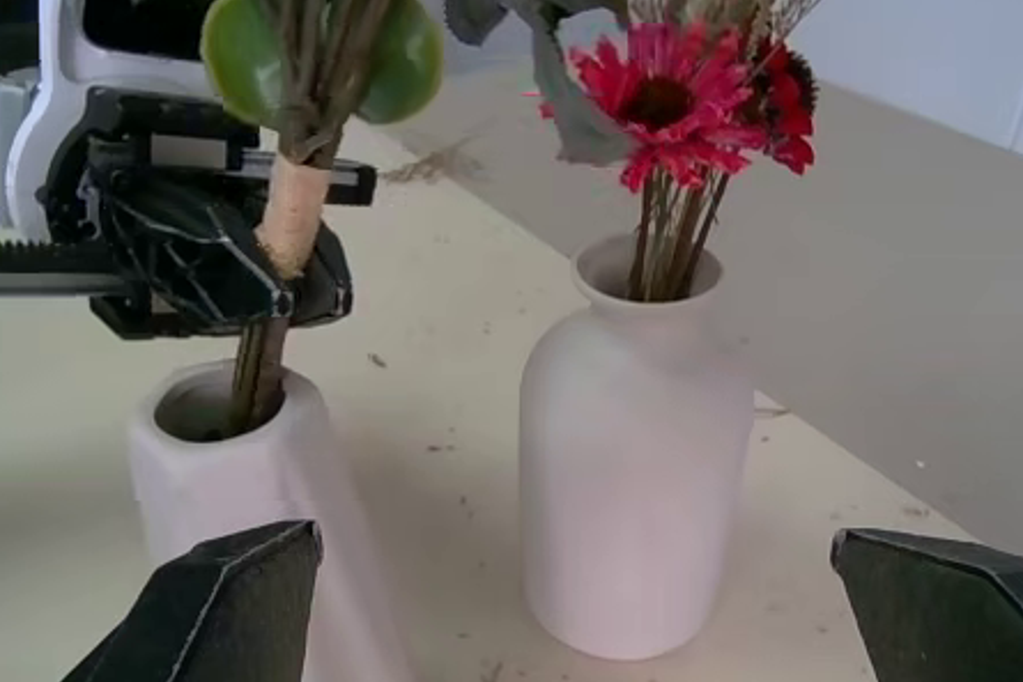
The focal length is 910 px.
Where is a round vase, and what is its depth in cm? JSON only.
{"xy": [635, 478], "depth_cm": 27.9}
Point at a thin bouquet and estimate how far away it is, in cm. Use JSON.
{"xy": [681, 106], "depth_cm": 24.2}
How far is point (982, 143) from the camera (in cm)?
75.9
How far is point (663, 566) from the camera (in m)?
0.30
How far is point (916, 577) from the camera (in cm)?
8.7
